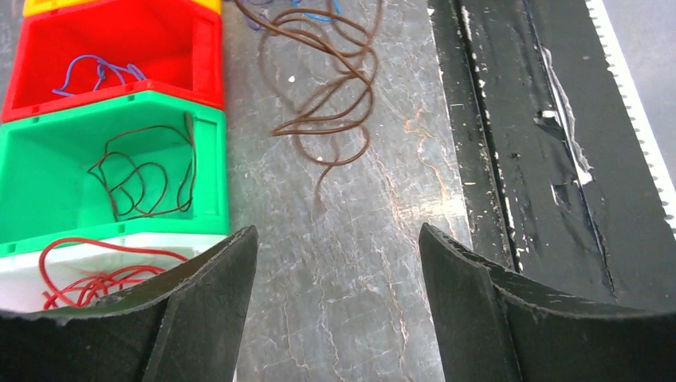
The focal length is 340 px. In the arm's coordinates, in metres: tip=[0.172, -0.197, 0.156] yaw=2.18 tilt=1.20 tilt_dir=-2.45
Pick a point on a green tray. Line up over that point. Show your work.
Green tray: at (55, 204)
Spot straight below the gripper: (377, 268)
Gap right in the picture ≈ -0.297 m
Gap up in the picture ≈ 0.060 m
Picture right, in the arm's axes = (cos(yaw), sin(yaw)) = (cos(2.18), sin(2.18)) = (-0.572, 0.820)
Picture up, in the arm's axes = (-sin(yaw), cos(yaw)) = (-0.820, -0.572)
Move = gap right × picture right + gap up × picture up = -0.297 × (-0.572, 0.820) + 0.060 × (-0.820, -0.572) = (0.121, -0.278) m
New position = tip + move = (0.172, -0.197) + (0.121, -0.278) = (0.293, -0.475) m
Length of the move = √(0.121² + (-0.278)²) = 0.303 m
Lined up before the move (within 0.02 m)? 0.303 ≥ 0.02, so no
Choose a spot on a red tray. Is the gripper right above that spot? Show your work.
Red tray: at (158, 35)
Spot straight below the gripper: (377, 268)
Gap right in the picture ≈ -0.224 m
Gap up in the picture ≈ 0.247 m
Picture right, in the arm's axes = (cos(yaw), sin(yaw)) = (cos(2.18), sin(2.18)) = (-0.572, 0.820)
Picture up, in the arm's axes = (-sin(yaw), cos(yaw)) = (-0.820, -0.572)
Move = gap right × picture right + gap up × picture up = -0.224 × (-0.572, 0.820) + 0.247 × (-0.820, -0.572) = (-0.074, -0.325) m
New position = tip + move = (0.172, -0.197) + (-0.074, -0.325) = (0.098, -0.522) m
Length of the move = √((-0.074)² + (-0.325)²) = 0.333 m
Lined up (within 0.02 m)? 0.333 ≥ 0.02, so no
